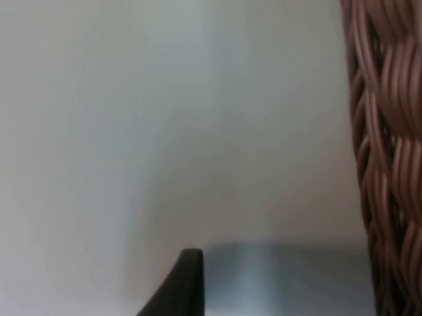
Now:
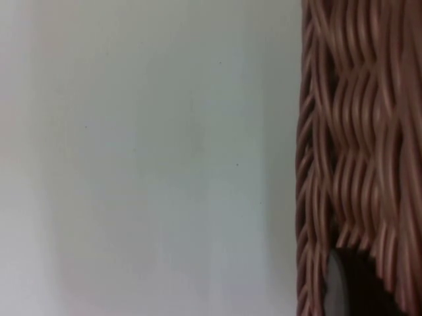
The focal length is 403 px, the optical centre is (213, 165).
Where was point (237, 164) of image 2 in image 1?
out of view
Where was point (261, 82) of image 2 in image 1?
out of view
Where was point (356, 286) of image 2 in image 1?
on the gripper
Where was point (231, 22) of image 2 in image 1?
out of view
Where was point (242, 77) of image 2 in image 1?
out of view
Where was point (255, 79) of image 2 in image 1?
out of view
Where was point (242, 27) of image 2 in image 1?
out of view
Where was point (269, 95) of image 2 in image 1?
out of view
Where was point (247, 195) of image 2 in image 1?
out of view
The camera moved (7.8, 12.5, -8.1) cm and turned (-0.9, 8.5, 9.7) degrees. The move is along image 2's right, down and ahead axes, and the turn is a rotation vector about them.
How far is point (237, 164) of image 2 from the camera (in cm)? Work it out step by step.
Same point in image 1: out of view, so can't triangulate
Estimated depth ~ 26.6 cm
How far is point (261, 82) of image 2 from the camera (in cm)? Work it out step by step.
Same point in image 1: out of view, so can't triangulate
Estimated depth ~ 26.8 cm
